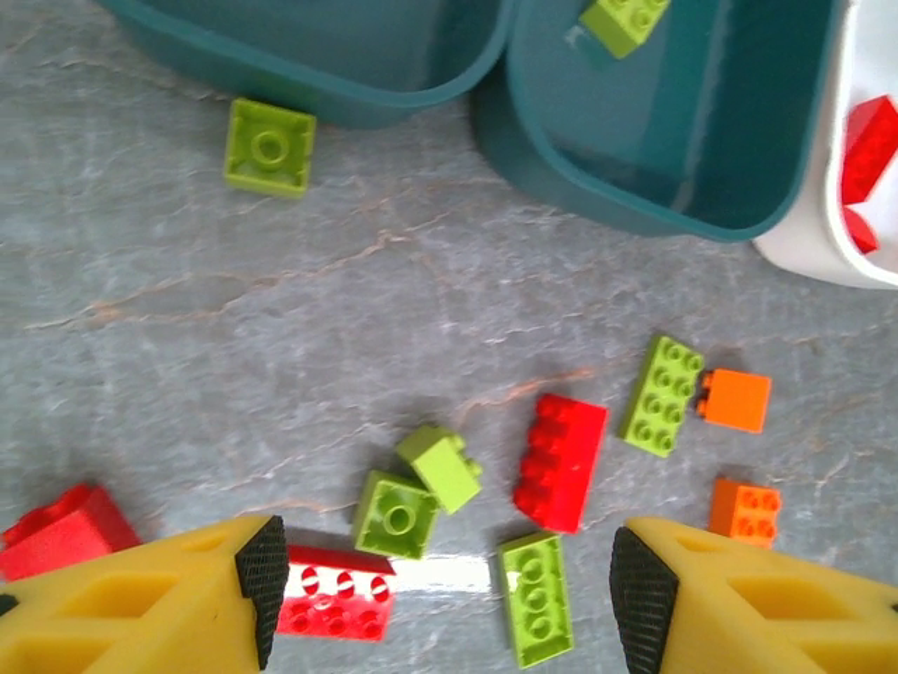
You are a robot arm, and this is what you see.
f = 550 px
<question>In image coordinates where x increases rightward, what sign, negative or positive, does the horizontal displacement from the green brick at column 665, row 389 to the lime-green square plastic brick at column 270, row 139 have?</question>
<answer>negative</answer>
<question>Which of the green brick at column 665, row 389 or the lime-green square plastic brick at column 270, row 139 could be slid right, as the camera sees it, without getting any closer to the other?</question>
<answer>the green brick</answer>
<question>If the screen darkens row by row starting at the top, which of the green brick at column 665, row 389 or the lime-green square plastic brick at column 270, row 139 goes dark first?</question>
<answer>the lime-green square plastic brick</answer>
